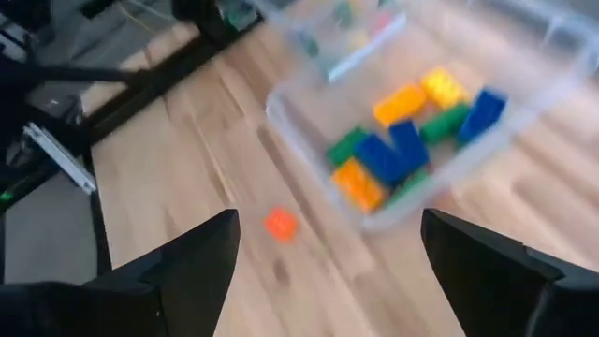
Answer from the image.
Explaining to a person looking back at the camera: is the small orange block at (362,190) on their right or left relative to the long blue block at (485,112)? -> Right.
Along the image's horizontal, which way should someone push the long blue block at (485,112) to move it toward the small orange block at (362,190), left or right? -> Left.
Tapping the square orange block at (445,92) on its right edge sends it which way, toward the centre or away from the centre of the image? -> Toward the centre.
